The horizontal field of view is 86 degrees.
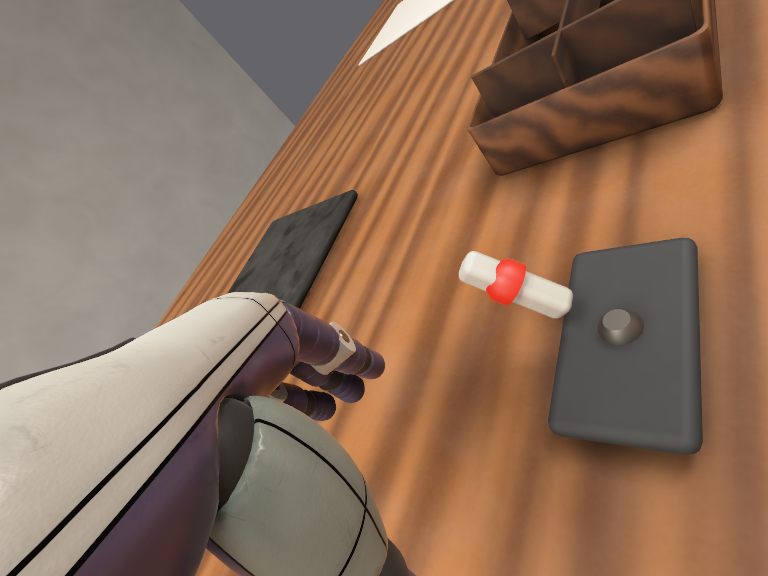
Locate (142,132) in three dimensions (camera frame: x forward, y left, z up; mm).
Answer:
(3673, 2156, 1388)

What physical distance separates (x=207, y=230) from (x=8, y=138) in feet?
5.017

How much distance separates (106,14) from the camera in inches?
140.10

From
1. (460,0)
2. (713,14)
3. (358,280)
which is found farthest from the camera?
(460,0)

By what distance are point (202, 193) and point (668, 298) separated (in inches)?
171.81

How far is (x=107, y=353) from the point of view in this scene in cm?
8.1

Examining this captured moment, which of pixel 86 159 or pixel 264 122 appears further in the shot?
pixel 264 122

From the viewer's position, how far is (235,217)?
2.913 feet

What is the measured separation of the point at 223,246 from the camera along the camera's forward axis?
2.659 feet

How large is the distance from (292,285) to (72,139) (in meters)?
3.881

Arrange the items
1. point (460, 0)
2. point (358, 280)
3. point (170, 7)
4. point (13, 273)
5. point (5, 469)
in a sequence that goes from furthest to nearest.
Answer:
point (170, 7)
point (13, 273)
point (460, 0)
point (358, 280)
point (5, 469)

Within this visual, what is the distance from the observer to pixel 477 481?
21.8 cm

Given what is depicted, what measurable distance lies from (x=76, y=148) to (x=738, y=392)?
13.932ft

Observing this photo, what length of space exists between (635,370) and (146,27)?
4918 millimetres

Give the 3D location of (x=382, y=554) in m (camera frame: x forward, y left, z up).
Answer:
(0.086, 0.000, -0.056)

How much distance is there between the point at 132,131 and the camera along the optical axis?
3.615m

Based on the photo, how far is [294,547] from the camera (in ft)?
0.244

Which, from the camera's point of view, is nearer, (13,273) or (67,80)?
(13,273)

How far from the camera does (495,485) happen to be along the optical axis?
0.693ft

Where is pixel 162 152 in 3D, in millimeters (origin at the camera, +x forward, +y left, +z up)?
(3779, 2034, 1245)

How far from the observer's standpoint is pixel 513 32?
425mm

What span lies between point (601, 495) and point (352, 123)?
711mm
